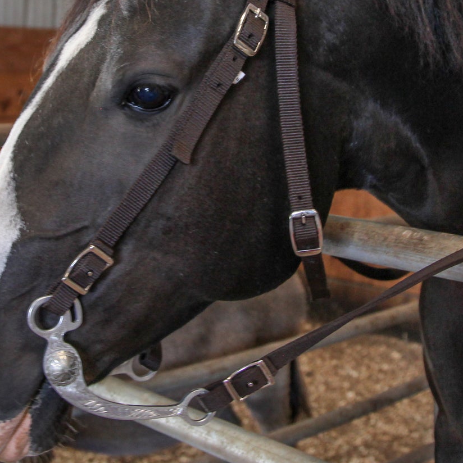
Input: So how far away from us is the silver buckle @ (242, 23) in this picture?
A) 601 millimeters B) 1068 millimeters C) 338 millimeters D) 1898 millimeters
Output: B
Input: So how far away from us is the headstall buckle @ (77, 259) in this picture?
A) 1047 millimeters B) 719 millimeters
Output: A
Input: So how far away from us is the surface at (358, 163) in this picture?
A) 2351 millimeters B) 1150 millimeters
Output: B
Input: So how far away from us is the surface at (331, 23) in this picture?
A) 788 millimeters B) 1113 millimeters
Output: B
Input: So how far away from us is the surface at (171, 117) in this picture?
A) 2121 millimeters B) 8451 millimeters C) 4234 millimeters D) 1063 millimeters
Output: D
